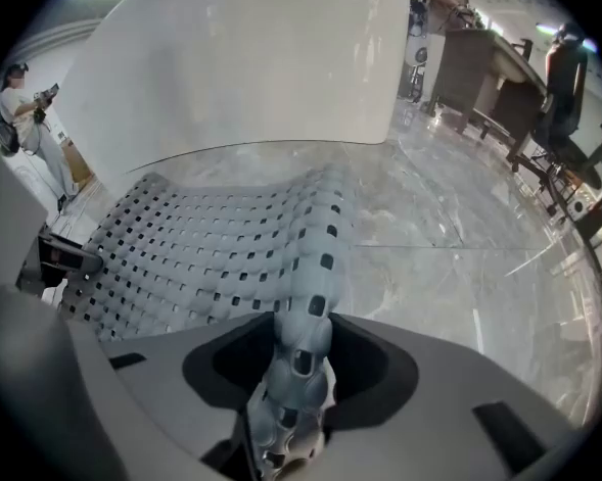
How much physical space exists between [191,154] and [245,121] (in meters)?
0.21

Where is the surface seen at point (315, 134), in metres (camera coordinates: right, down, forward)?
(0.037, -0.282, 0.361)

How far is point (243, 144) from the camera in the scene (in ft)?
1.27

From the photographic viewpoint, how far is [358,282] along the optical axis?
0.16 meters

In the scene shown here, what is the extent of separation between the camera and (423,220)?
0.675 feet

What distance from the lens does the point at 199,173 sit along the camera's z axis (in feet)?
1.04

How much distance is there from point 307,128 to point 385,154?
0.21 m

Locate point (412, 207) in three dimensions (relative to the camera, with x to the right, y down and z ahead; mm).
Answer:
(186, -55, 222)

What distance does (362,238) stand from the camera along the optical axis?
193 millimetres

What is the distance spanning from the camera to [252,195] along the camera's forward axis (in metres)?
0.19

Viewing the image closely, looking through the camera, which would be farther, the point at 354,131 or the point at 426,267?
the point at 354,131

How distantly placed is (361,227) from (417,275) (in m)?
0.10

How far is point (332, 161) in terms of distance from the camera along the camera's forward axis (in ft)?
1.01

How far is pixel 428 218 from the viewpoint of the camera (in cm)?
20.8

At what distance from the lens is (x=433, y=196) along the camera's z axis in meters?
0.24

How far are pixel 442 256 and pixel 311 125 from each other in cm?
40.4

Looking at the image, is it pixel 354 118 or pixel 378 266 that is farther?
pixel 354 118

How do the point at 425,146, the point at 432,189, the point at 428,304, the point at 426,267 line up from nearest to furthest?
the point at 428,304
the point at 426,267
the point at 432,189
the point at 425,146

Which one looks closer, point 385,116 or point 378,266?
point 378,266

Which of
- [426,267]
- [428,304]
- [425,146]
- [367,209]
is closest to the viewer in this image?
[428,304]

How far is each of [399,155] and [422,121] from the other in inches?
29.65

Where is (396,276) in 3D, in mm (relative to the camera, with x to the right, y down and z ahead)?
(111, 42, 161)

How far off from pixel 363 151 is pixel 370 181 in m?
0.14
